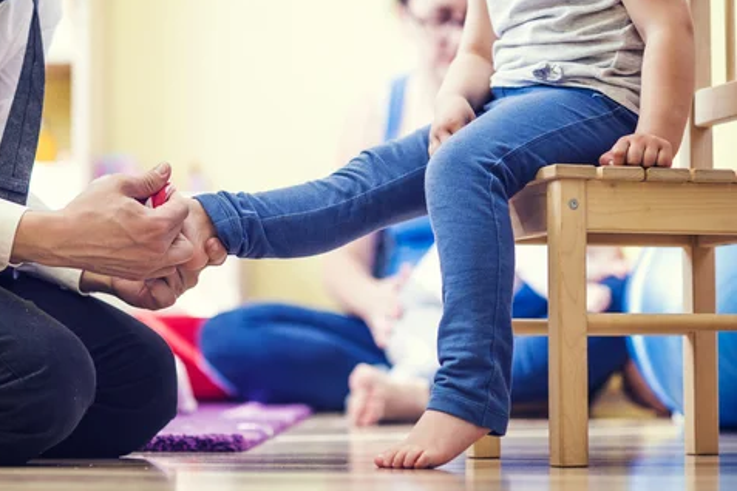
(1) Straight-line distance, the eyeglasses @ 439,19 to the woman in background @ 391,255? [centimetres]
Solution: roughly 51.6cm
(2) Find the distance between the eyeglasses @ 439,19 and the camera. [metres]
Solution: roughly 4.065m
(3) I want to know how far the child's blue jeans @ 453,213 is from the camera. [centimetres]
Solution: roughly 217.1cm
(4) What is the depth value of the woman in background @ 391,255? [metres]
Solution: roughly 4.017m
